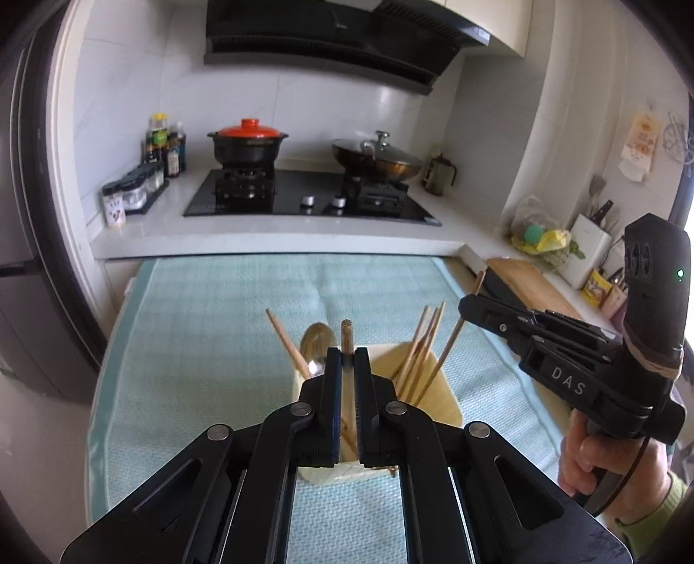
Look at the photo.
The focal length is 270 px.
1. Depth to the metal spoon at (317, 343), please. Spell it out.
twenty-five centimetres
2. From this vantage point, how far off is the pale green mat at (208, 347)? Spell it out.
thirty-eight centimetres
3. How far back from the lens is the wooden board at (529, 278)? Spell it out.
sixty-two centimetres
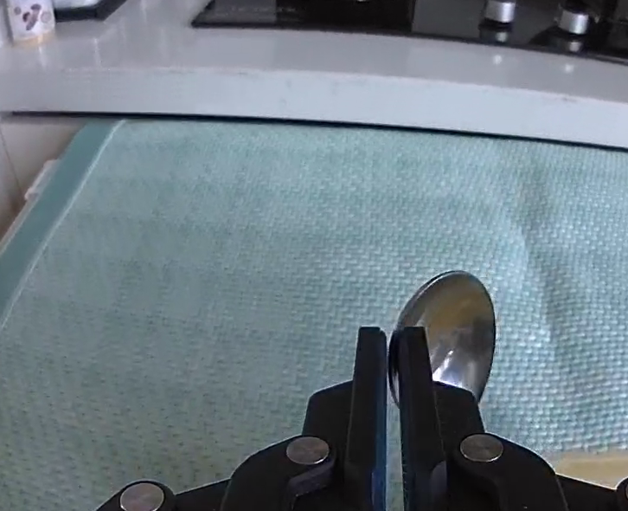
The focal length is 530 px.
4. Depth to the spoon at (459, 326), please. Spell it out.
thirteen centimetres
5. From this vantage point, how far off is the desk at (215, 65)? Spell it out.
forty-five centimetres
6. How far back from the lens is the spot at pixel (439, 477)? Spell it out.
eight centimetres
